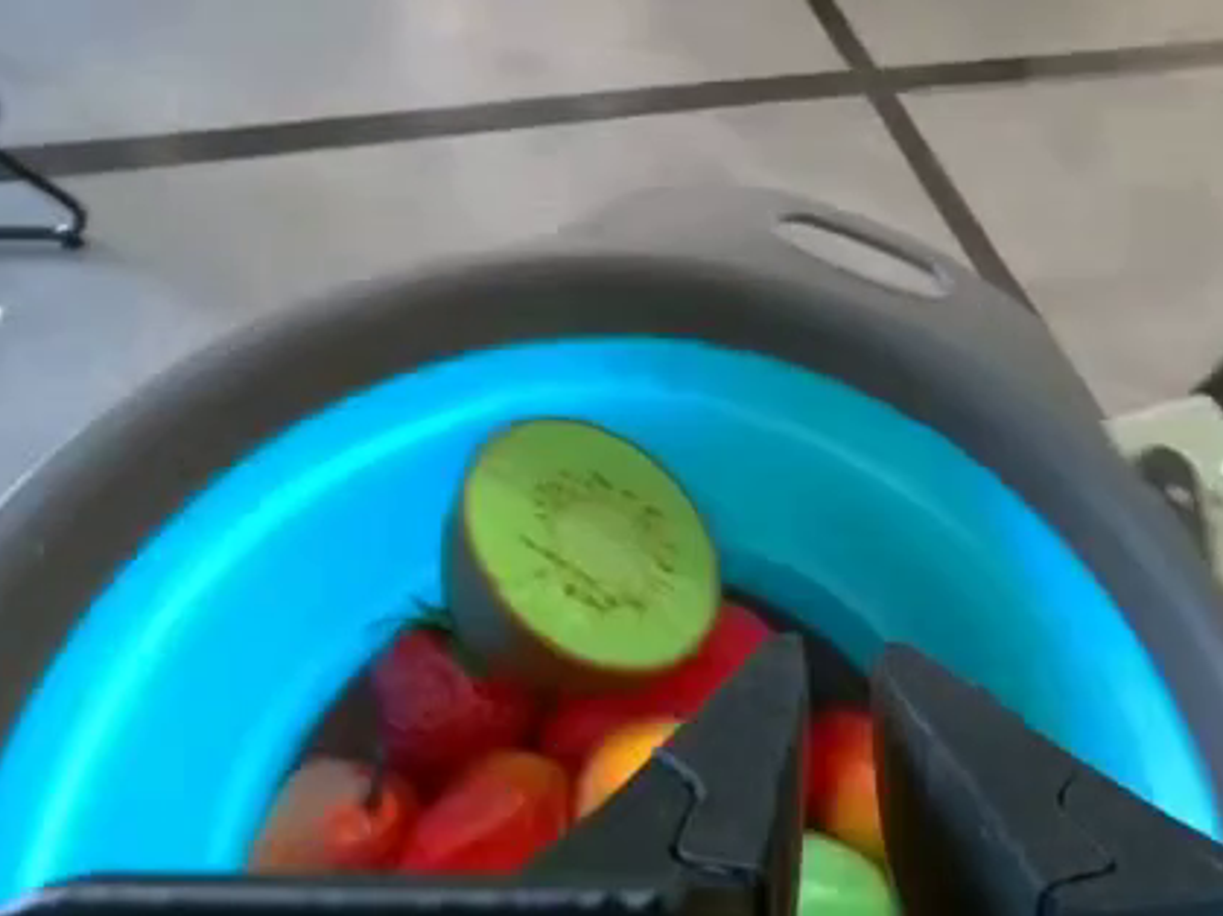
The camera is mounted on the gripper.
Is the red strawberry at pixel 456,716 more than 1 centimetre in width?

Yes.

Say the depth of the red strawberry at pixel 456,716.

16.9 centimetres.

